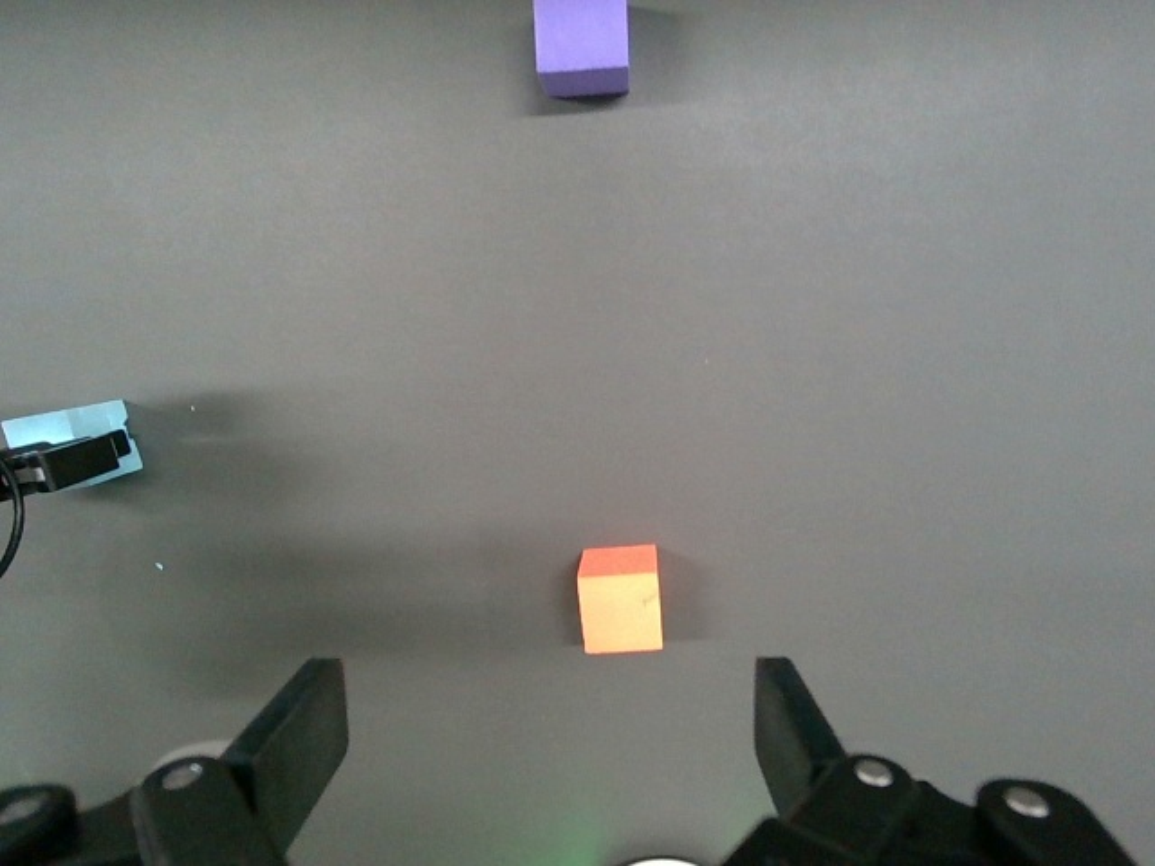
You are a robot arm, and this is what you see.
To fit around the orange block near column 619, row 599, the fingers should spread 6.2 centimetres.
